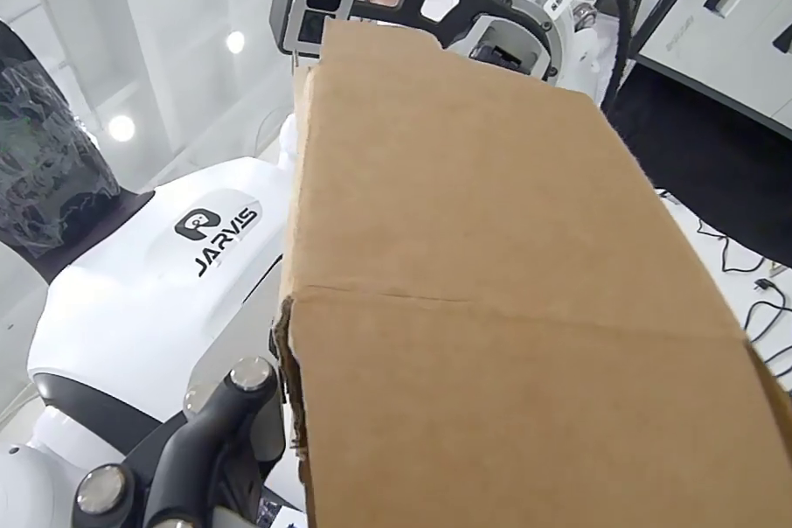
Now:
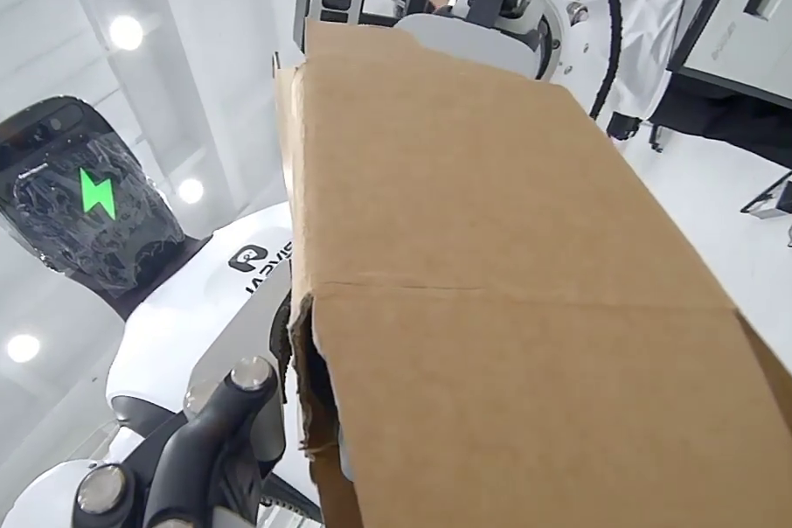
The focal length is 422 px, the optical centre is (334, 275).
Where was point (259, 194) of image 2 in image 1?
[198, 136]
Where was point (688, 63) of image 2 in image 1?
[643, 51]
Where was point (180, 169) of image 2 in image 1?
[109, 102]
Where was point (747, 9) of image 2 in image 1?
[707, 4]
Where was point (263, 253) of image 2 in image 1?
[215, 220]
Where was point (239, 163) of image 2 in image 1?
[177, 102]
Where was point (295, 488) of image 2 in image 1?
hidden
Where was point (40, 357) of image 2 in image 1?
out of view
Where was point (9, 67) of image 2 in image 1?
out of view
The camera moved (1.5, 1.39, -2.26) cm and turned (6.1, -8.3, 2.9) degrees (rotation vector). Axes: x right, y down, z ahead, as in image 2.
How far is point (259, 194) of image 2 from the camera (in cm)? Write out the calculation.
Match in image 1: (198, 136)
Lens distortion: small
Without the rotation = (198, 136) rotated by (-6.1, 8.3, -2.9) degrees = (260, 193)
Disparity in x = 260 - 259 = 1 px, too small to triangulate
Depth by eye ≈ 502.3 cm
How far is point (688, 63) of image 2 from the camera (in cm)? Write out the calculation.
Match in image 1: (643, 51)
Lens distortion: too large to triangulate
Depth by eye ≈ 68.1 cm
